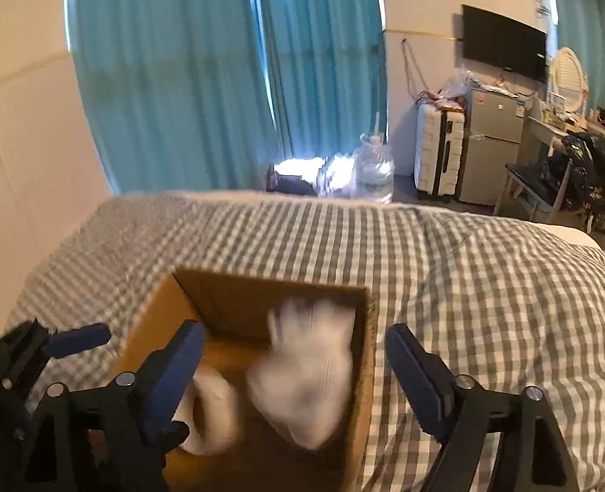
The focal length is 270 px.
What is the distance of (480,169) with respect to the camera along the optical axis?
1465 mm

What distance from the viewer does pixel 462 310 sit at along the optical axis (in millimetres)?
239

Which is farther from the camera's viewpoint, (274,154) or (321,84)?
(274,154)

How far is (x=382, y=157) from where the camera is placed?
1.452 metres

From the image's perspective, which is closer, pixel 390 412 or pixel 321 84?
pixel 390 412

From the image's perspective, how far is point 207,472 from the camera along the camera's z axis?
18.0 centimetres

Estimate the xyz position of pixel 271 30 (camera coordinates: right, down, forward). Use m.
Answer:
(-0.226, -1.686, 1.631)

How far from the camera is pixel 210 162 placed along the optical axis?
140.7cm

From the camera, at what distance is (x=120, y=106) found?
2.544ft

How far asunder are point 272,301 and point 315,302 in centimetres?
3.8

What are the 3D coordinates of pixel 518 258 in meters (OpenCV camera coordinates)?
(0.256, 0.013, 0.248)

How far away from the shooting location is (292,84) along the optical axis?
1.899m

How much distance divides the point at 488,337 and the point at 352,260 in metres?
0.192

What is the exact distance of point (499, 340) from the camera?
196mm

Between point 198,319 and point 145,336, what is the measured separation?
78mm

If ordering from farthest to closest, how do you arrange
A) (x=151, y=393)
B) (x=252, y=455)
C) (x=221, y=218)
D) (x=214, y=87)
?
(x=214, y=87), (x=221, y=218), (x=252, y=455), (x=151, y=393)

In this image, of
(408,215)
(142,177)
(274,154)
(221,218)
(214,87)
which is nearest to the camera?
(408,215)

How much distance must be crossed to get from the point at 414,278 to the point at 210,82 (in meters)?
1.489

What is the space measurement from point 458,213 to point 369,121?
6.088ft

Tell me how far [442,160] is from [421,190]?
262 mm

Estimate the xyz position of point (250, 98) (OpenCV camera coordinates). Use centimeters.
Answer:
(-36.5, -106.1, 174.0)

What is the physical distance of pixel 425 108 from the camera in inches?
54.88

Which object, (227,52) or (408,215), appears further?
(227,52)
